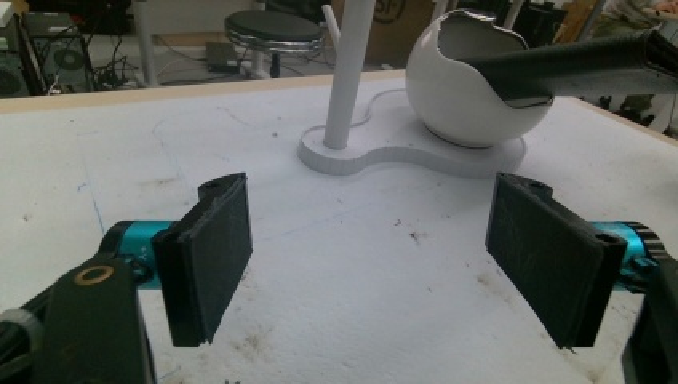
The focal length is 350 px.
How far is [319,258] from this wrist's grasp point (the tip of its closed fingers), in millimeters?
104

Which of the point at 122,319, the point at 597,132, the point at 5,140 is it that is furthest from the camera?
the point at 597,132

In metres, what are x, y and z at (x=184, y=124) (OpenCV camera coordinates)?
(-0.137, -0.060, 0.306)

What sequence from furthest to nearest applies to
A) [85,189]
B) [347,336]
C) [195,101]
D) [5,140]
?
[195,101] > [5,140] > [85,189] > [347,336]

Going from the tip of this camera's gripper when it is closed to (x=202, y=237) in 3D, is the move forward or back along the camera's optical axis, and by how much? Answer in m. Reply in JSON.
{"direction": "back", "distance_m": 0.039}

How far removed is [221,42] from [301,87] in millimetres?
2119

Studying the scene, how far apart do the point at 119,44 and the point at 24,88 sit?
118.0 centimetres

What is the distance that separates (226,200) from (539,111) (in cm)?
29.2

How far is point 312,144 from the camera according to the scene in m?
0.29

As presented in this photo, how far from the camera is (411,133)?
1.105 ft

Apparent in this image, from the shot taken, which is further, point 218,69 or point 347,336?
point 218,69

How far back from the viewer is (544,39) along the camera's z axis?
12.423 ft

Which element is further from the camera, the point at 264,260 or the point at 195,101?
the point at 195,101

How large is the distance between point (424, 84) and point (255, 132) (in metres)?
0.16

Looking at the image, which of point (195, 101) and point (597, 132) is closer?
point (195, 101)

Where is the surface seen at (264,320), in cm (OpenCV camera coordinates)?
(-3.7, 6.4, 17.2)

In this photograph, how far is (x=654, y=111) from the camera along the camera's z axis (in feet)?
8.42

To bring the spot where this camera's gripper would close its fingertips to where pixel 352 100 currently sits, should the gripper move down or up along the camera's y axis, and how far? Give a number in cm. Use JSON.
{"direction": "up", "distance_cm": 7.9}

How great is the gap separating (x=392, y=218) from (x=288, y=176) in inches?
3.37

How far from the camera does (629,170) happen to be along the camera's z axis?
15.49 inches

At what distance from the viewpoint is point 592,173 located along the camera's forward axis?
1.209 feet

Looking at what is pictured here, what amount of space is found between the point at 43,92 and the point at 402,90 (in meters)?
1.35

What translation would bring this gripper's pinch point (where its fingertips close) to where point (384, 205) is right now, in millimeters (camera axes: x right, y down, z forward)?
(25, 3, 149)

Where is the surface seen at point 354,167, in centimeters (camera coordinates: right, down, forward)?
(1.2, -2.1, 28.5)

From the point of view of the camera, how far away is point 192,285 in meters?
0.07

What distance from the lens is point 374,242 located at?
229 mm

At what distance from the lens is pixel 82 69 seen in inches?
50.49
